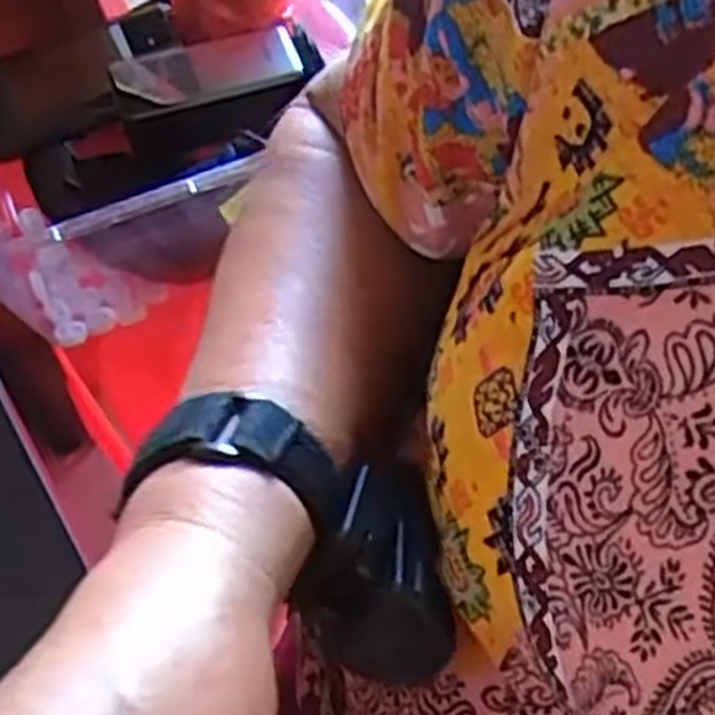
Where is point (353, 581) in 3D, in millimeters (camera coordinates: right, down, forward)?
(-1, 61, 273)

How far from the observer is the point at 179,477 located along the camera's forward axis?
0.856 ft

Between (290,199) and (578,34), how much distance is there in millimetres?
145

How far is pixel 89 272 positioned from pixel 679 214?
0.565 m

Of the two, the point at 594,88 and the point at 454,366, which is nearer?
the point at 594,88

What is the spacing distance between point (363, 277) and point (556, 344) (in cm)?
11.0

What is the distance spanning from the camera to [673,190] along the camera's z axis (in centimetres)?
20.4

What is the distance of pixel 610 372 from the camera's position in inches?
8.29

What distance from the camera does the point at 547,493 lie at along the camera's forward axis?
22.3 centimetres

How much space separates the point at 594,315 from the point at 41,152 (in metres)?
0.630

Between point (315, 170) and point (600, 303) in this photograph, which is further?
point (315, 170)

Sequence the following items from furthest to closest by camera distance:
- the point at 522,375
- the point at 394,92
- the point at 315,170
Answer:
the point at 315,170 > the point at 394,92 > the point at 522,375

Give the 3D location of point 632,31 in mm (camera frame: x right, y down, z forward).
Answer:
(57, -67, 210)

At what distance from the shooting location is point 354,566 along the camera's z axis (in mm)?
272

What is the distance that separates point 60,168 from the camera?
77.0 cm

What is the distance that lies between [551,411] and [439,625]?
0.080 meters

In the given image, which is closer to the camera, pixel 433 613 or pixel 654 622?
pixel 654 622

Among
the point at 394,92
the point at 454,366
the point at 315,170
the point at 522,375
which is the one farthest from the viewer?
the point at 315,170

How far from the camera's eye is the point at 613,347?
0.212 m

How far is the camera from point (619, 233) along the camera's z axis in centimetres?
21.2

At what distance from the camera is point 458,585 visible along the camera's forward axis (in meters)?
0.255

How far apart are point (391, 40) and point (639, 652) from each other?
0.612 feet

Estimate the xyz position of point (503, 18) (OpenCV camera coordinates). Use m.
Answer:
(0.037, -0.084, 0.256)
